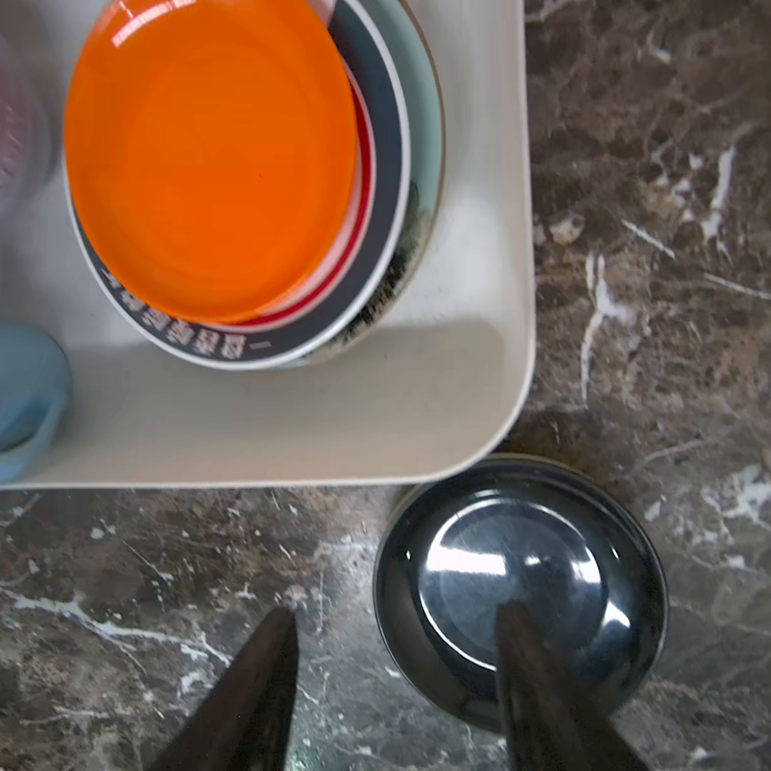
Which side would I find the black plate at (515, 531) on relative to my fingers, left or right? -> Confirmed: right.
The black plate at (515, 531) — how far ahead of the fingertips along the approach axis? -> Something like 11.7 cm.
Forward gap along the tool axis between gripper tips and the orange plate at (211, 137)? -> 18.5 cm in the pointing direction.
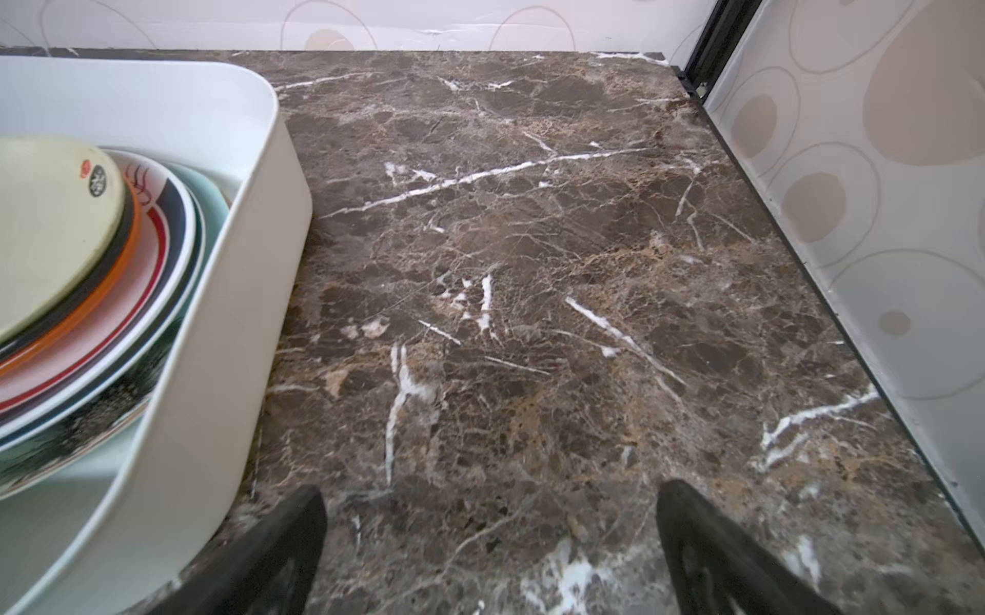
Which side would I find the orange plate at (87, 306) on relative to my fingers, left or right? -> Confirmed: left.
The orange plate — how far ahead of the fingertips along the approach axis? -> Something like 8.9 cm.
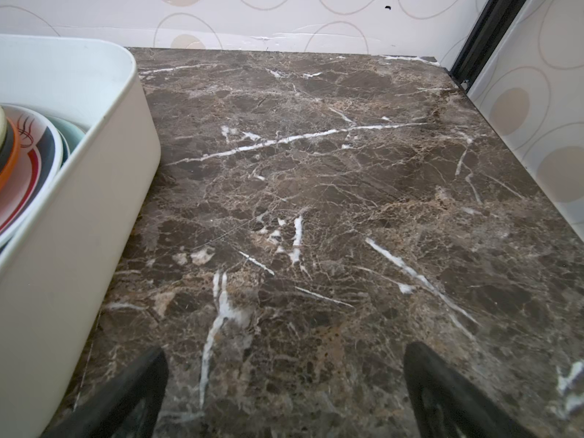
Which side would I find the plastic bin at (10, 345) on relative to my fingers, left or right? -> Confirmed: left.
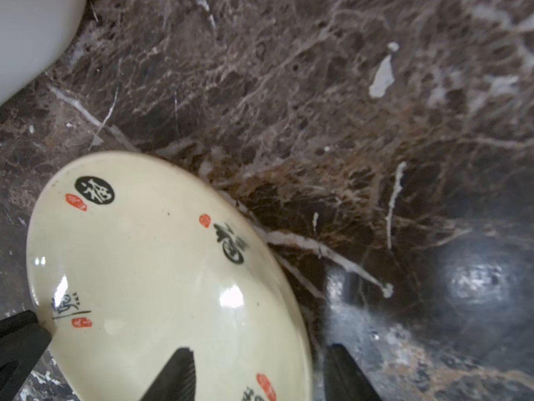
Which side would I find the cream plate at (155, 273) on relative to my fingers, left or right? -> Confirmed: left.
